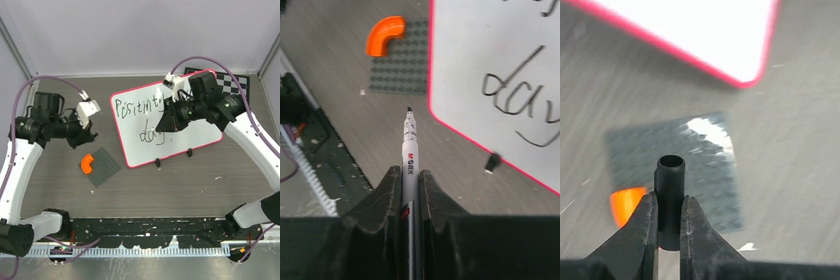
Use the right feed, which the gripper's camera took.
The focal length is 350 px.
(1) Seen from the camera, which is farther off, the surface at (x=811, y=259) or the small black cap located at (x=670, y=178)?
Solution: surface at (x=811, y=259)
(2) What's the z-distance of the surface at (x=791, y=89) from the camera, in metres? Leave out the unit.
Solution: 0.39
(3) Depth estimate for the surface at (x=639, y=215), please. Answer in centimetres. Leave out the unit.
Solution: 11
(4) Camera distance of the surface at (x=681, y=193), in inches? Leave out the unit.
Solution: 5
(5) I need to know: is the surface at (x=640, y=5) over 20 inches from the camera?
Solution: no
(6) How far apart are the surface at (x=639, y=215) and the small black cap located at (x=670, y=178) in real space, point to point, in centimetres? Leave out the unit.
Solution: 2
